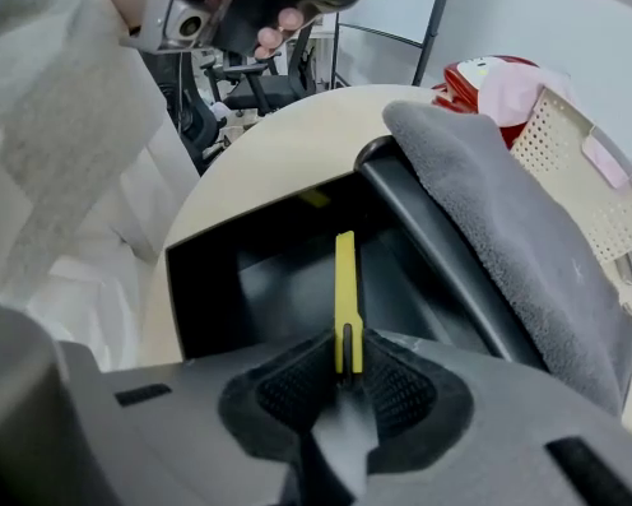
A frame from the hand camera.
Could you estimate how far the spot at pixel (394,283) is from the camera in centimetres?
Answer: 13.0 centimetres
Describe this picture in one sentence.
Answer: A gripper holds a narrow yellow object over a black tray on a round, cream-colored table, with a grey cloth beside it.
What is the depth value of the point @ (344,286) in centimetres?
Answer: 12.6 centimetres
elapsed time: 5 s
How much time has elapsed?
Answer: 5 seconds
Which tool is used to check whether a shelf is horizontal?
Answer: A spirit level
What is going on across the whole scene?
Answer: A gripper is holding a slim yellow item above a black tray on a pale round table. A grey cloth lies to the right, near a perforated cream basket and something red. Office chairs are visible in the background, and part of a hand shows at the top.
